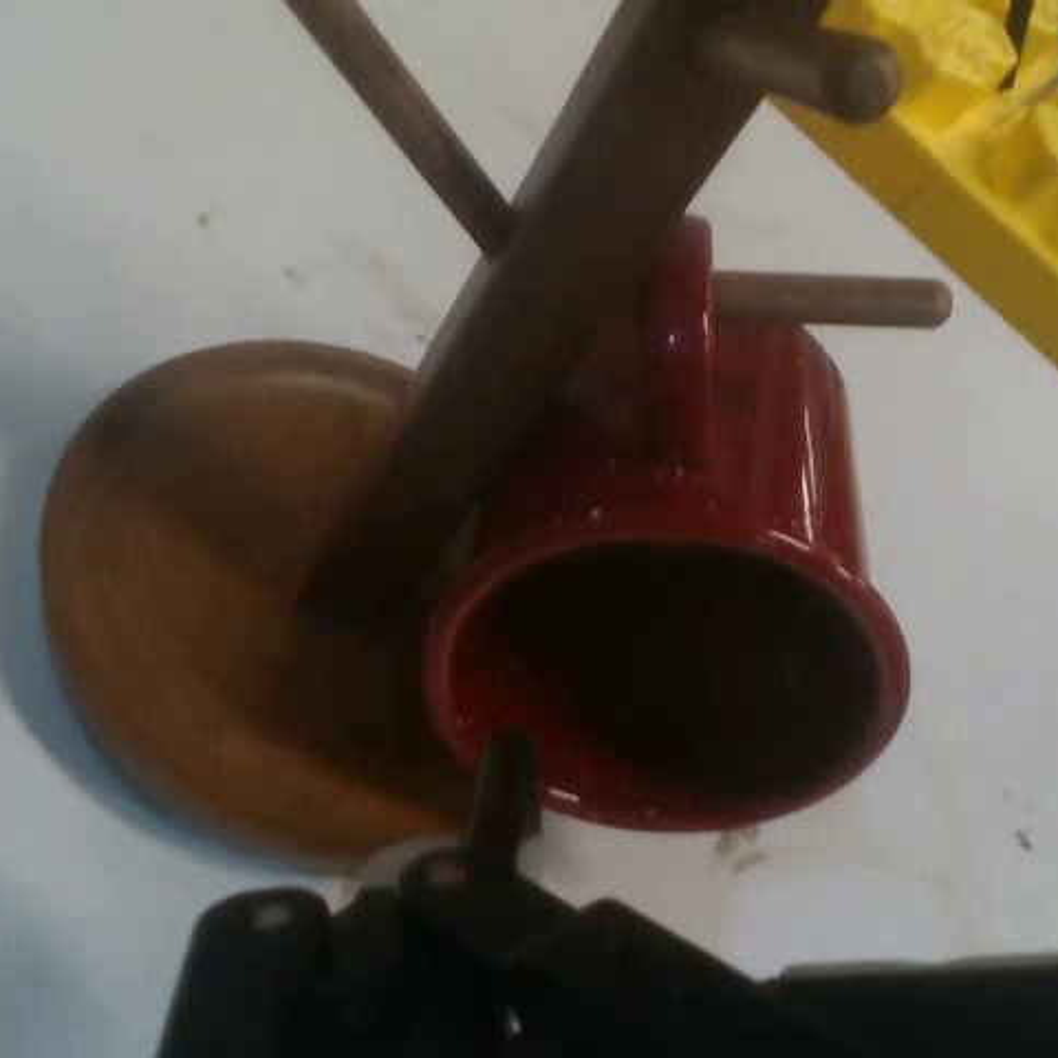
Operator: Give me the depth of the mug. (Unit: centimetres) Leave out the unit.
Robot: 24.3
Operator: Find the true width of the mug. (Unit: centimetres) Leave out the unit.
Robot: 9.1
